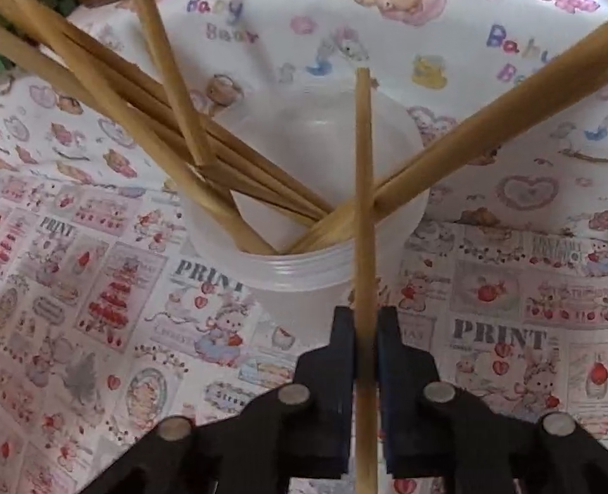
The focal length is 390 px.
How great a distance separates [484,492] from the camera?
0.164 feet

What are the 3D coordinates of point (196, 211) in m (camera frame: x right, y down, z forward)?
(-0.040, -0.013, 0.140)

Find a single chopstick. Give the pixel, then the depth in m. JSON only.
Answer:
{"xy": [365, 183], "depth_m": 0.115}

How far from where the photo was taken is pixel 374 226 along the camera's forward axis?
113 mm

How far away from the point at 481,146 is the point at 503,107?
1.2 cm

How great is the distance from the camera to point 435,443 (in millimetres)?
69

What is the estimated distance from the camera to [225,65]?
171 mm

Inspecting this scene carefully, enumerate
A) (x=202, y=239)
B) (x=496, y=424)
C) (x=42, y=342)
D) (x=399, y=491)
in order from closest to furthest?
(x=496, y=424)
(x=202, y=239)
(x=399, y=491)
(x=42, y=342)

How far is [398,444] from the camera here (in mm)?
70

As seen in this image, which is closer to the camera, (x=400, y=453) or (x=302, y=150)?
(x=400, y=453)

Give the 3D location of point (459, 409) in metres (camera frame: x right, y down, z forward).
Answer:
(0.031, 0.035, 0.072)

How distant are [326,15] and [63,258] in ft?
0.876

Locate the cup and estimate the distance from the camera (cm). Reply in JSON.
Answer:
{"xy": [303, 259], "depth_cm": 11.8}

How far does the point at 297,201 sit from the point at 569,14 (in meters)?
0.142

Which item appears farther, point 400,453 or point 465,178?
point 465,178

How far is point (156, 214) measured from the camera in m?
0.278

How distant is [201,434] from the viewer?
2.94 inches

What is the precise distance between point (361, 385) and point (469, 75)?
0.412 feet

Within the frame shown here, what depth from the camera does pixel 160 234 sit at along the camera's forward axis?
0.875ft
